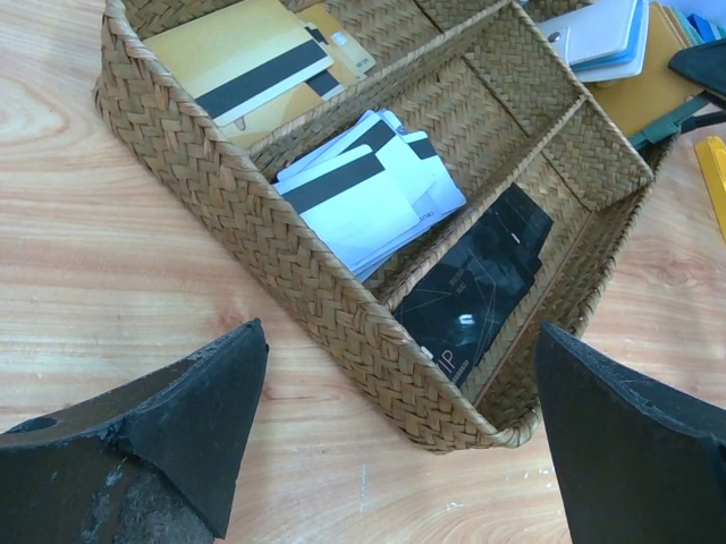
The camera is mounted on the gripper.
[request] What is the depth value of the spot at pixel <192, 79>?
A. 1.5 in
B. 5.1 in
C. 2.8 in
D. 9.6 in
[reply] D
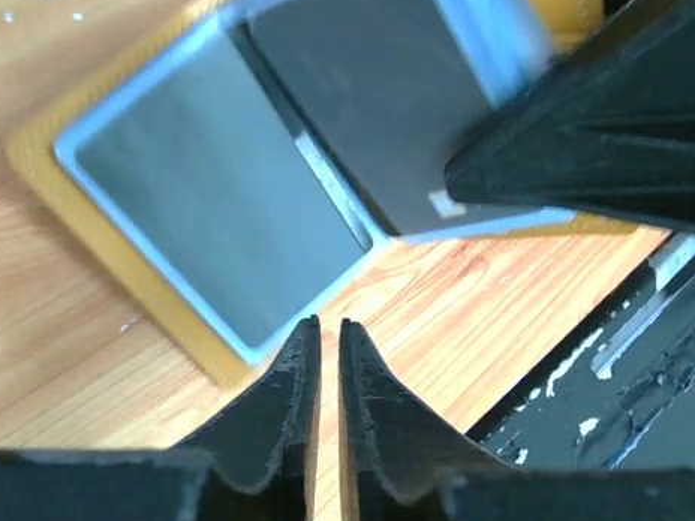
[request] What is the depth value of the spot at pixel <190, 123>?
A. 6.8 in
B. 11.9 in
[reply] A
